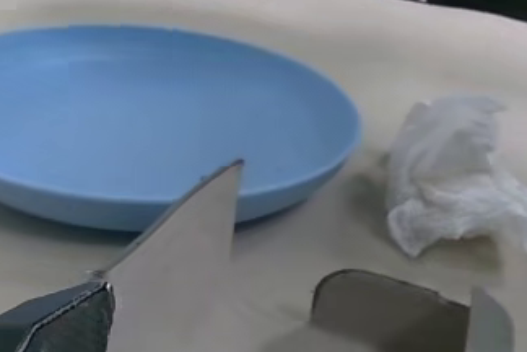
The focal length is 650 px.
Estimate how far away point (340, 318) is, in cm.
19.9
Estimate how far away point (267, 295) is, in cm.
21.7
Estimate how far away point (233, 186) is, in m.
0.188
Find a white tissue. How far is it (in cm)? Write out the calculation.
Position in the image: (451, 191)
Opposite edges: (462, 96), (468, 236)
Size in pixels = sqrt((468 - 462)^2 + (236 - 96)^2) = 140 px
Real size: about 5.5 cm
Depth = focal length * real size / size in pixels = 650 * 5.5 / 140 = 25.5 cm
